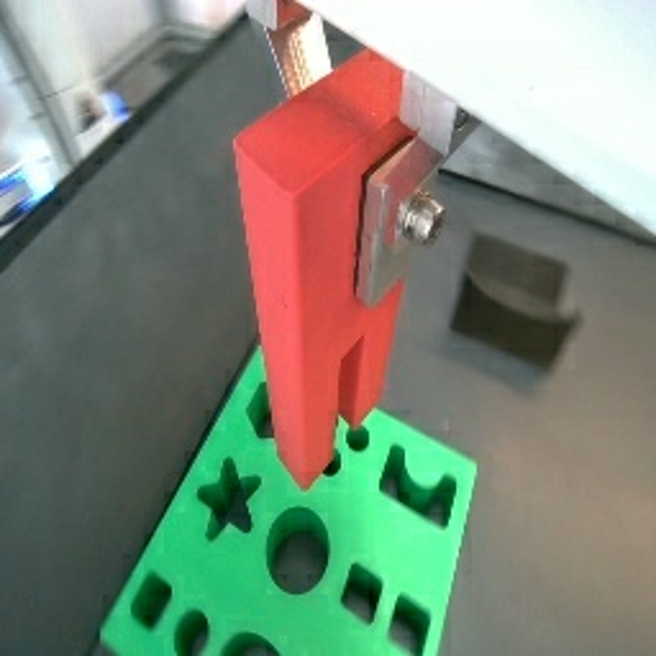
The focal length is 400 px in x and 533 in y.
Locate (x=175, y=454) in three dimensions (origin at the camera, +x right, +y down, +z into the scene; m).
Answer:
(-0.146, 0.094, 0.402)

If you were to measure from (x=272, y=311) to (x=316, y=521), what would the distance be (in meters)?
0.24

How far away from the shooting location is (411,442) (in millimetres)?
368

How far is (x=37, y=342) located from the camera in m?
0.33

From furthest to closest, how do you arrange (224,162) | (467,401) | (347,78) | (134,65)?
(134,65) > (224,162) > (467,401) > (347,78)

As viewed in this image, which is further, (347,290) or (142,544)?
(142,544)

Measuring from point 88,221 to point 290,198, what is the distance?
1.119ft

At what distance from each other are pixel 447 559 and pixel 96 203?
1.291 ft

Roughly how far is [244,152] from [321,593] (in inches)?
10.87

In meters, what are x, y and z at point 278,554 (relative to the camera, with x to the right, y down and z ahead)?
(-0.039, 0.155, 0.368)

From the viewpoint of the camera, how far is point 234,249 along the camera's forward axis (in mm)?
476

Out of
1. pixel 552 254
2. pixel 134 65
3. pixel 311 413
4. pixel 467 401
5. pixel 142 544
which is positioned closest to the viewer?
pixel 311 413

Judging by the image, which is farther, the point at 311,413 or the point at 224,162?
the point at 224,162

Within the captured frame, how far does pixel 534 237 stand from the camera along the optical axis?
563 mm

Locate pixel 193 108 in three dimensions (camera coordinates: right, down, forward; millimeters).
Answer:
(-146, -192, 459)

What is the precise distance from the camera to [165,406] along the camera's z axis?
0.40 metres

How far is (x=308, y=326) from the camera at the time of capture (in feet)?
0.47

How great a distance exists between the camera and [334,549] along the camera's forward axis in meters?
0.33

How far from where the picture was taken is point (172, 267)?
42.2cm

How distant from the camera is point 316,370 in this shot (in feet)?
0.53

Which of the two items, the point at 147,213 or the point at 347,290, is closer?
the point at 347,290

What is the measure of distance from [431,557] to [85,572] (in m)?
0.29

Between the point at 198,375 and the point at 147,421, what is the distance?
0.210 ft
